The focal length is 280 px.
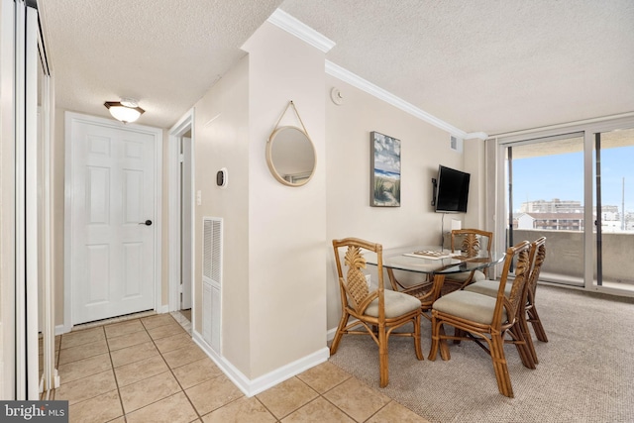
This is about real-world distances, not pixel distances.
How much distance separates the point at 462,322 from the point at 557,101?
3.18 m

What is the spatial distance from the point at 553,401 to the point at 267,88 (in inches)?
103

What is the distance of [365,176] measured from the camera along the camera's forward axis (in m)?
2.86

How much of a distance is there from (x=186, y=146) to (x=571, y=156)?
5569 millimetres

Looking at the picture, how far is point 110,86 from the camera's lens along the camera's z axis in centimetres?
223

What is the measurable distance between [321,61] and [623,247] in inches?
191

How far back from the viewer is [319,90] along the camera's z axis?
2.13 meters

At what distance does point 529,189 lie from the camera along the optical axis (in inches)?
181

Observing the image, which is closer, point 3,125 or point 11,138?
point 3,125

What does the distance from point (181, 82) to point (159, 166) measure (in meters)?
1.39

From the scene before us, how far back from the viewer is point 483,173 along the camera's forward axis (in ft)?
15.6

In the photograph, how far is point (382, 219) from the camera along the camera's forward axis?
3059 millimetres

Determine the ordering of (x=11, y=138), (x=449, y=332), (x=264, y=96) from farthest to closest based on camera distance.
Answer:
(x=449, y=332)
(x=264, y=96)
(x=11, y=138)

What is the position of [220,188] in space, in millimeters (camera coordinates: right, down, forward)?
(-739, -174, 2123)

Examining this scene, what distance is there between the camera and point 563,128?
165 inches

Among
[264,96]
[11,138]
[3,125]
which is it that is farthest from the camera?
[264,96]

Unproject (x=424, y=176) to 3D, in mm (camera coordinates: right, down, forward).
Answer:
(1452, -469, 3752)

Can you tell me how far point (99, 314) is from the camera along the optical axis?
2.91 m

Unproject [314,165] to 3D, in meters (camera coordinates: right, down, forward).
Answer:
(-0.02, -0.33, 2.02)

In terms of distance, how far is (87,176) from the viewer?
9.35ft

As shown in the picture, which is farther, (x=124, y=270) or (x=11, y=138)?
(x=124, y=270)

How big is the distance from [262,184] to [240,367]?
1.22m

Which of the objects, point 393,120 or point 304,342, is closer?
point 304,342
